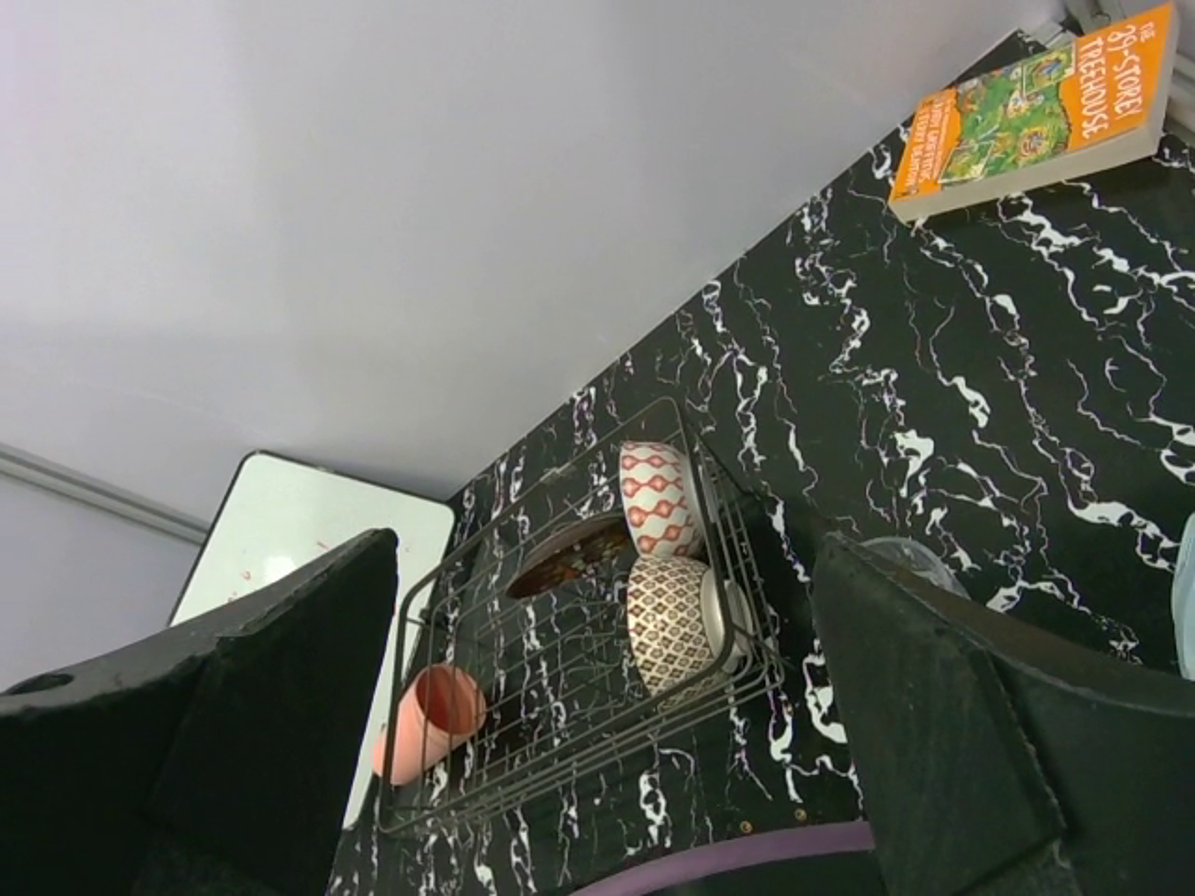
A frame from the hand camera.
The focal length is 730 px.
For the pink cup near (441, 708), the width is 103 millimeters.
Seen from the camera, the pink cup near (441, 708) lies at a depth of 784 millimeters.
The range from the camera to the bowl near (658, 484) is 573 millimeters.
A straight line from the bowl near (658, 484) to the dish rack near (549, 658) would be 285 millimeters long.
